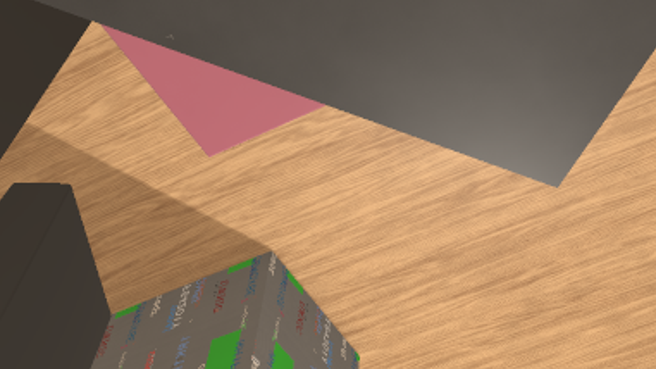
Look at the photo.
Any idea how far point x=112, y=109 is from point x=460, y=328, in centimeters?
Answer:
81 centimeters
Any idea how far point x=517, y=12 is from point x=474, y=204, in centimeters?
Answer:
101 centimeters
Any idea how far point x=262, y=143 is from point x=606, y=43, in centimeters?
Answer:
97 centimeters
Point x=606, y=43 nearer to the lens than point x=112, y=109? Write 1 for yes and 0 for no.
Answer:
1
Taking point x=276, y=75 as the closer one, how much farther is point x=474, y=204, in centimeters?
Answer:
95 centimeters
At what distance from the camera does point x=460, y=328 appear, in centimeters?
Answer:
166 centimeters
Give the depth of point x=517, y=12 relative to the camera. Answer in centimeters.
Answer:
46 centimeters
What distance separates point x=262, y=143 from the camera, in centimeters?
Answer:
140 centimeters
